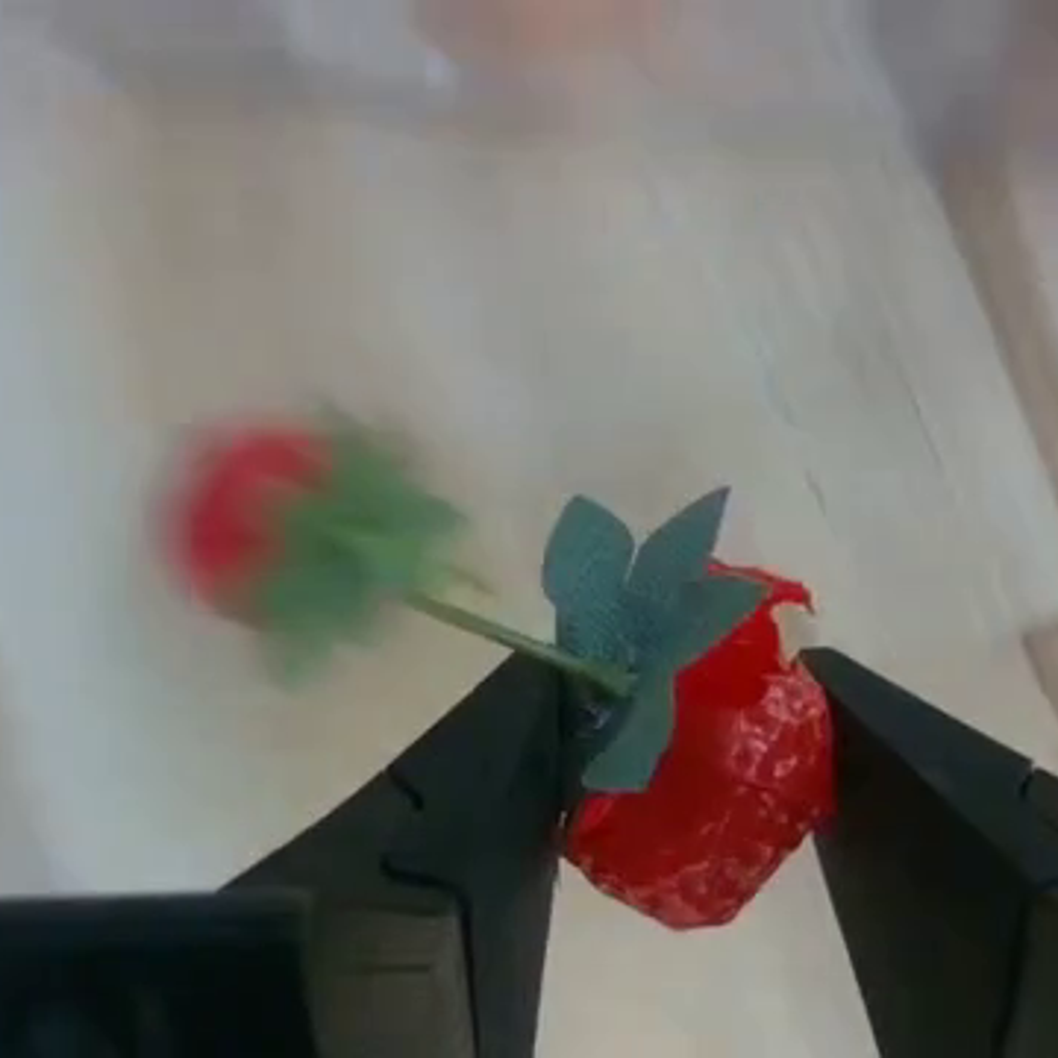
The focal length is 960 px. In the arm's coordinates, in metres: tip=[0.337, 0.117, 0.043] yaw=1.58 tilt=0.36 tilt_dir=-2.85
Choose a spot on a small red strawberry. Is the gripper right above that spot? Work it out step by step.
Small red strawberry: pixel (703, 794)
Where the gripper would land: (707, 691)
Gap right in the image ≈ 0.000 m
Gap up in the image ≈ -0.005 m
Image right, in the arm's axes = (cos(yaw), sin(yaw)) = (cos(1.58), sin(1.58)) = (-0.009, 1.000)
Image up, in the arm's axes = (-sin(yaw), cos(yaw)) = (-1.000, -0.009)
Move = gap right × image right + gap up × image up = 0.000 × (-0.009, 1.000) + (-0.005) × (-1.000, -0.009) = (0.005, 0.000) m
Target = tip + move = (0.337, 0.117) + (0.005, 0.000) = (0.342, 0.117) m
Length of the move = √(0.005² + 0.000²) = 0.005 m
Lined up (within 0.02 m)? 0.005 < 0.02, so yes
